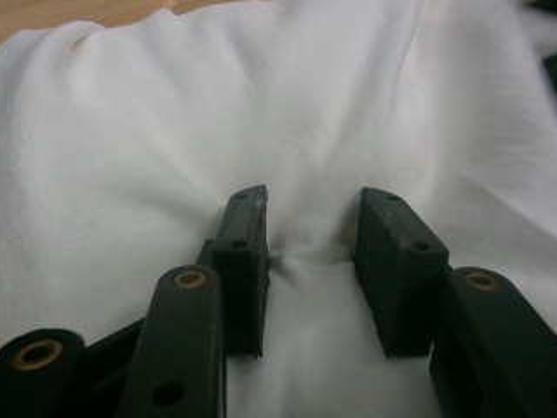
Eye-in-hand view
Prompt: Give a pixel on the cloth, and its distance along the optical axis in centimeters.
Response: (171, 131), 13 centimeters

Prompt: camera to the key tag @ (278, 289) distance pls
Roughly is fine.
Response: I can't see the key tag here.

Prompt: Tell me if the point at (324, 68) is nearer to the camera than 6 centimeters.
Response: No.

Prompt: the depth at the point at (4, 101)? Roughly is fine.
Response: The point at (4, 101) is at a depth of 12 centimeters.

